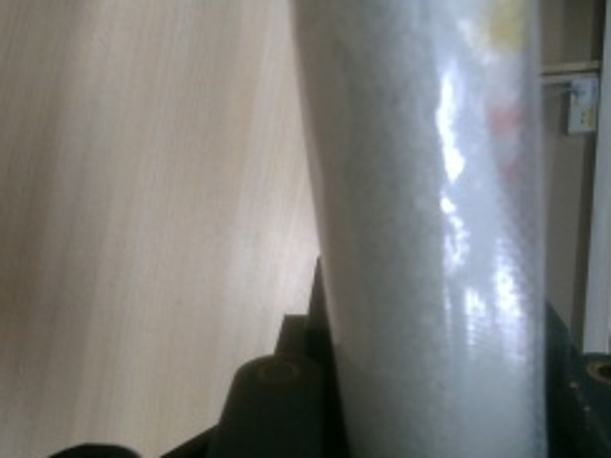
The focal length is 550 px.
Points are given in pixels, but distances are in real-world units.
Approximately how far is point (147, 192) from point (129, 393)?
0.071 meters

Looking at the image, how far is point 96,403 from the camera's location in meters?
0.185

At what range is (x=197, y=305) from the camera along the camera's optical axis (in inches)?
8.88

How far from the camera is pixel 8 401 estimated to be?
0.161m

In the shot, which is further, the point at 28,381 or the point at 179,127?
the point at 179,127

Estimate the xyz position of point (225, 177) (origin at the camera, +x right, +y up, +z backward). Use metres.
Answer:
(-0.033, 0.022, -0.238)

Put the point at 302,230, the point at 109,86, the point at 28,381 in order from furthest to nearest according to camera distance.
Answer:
the point at 302,230 > the point at 109,86 > the point at 28,381

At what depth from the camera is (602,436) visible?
58 mm

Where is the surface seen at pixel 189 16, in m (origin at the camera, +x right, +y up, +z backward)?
(-0.044, 0.082, -0.219)

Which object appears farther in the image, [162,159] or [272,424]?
[162,159]

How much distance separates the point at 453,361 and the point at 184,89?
0.594 ft

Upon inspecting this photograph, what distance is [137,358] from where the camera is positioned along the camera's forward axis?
0.654 ft

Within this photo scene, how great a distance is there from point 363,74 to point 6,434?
0.154 m

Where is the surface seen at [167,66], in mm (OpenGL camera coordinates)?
(-50, 59, -209)

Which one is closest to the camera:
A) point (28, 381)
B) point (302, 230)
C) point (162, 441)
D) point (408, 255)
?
point (408, 255)

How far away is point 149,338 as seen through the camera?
0.670 ft

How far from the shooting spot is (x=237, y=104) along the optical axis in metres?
0.245

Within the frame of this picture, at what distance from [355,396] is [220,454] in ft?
0.057

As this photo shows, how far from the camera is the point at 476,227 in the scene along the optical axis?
0.061 m

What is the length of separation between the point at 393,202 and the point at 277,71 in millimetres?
224

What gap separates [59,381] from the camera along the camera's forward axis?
6.84 inches
